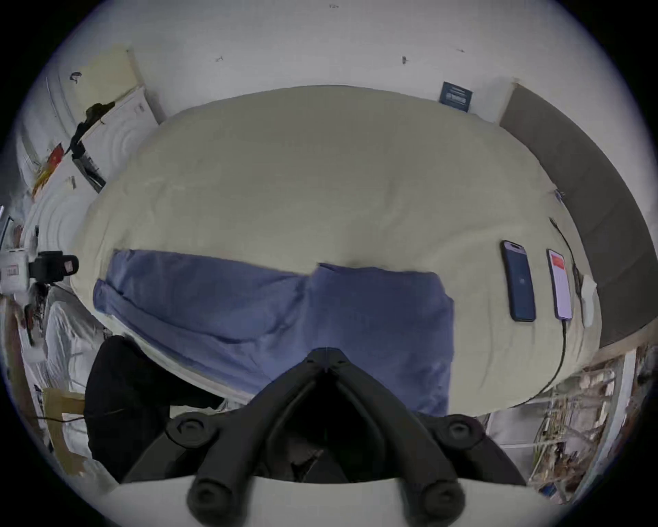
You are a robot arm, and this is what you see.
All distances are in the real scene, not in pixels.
### What's the as-the-crow-flies distance from pixel 165,267 to pixel 205,190?
Close to 0.177 m.

### In this picture, how far from the camera is pixel 396,229?
Pixel 396,229 sits about 0.282 m away.

### In this image, which is closer: pixel 444,274 or pixel 240,102?
Pixel 444,274 is closer to the camera.

### Find the distance between pixel 427,114 and the camera.
I'd say 0.512 m.

